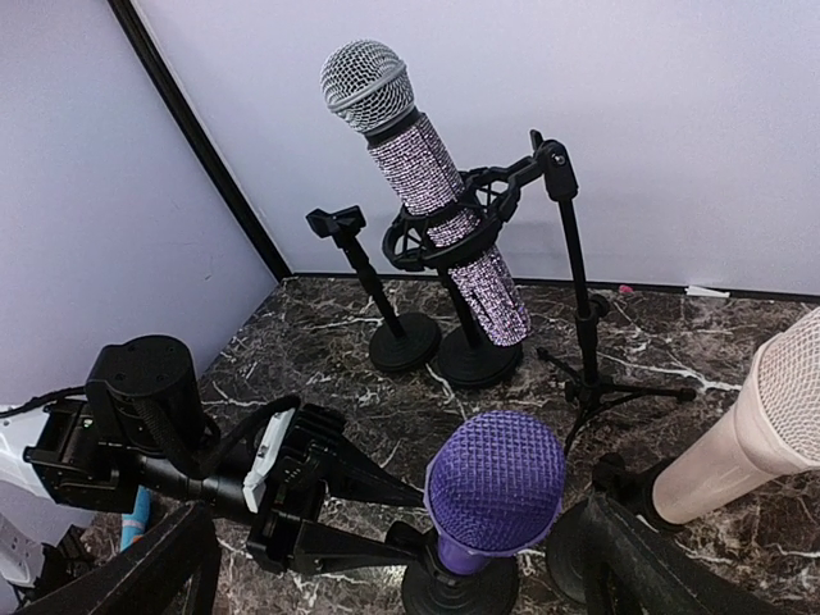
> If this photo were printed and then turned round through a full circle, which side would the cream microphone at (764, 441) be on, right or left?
Right.
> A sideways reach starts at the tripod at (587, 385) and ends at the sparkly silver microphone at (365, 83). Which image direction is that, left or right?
Left.
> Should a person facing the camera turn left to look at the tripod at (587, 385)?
Yes.
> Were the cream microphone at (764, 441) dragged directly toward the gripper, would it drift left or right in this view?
Left.
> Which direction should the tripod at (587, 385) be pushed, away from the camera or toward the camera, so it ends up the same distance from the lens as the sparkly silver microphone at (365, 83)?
Toward the camera.
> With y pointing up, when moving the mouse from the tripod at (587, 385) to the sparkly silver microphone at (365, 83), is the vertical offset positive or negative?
Positive.
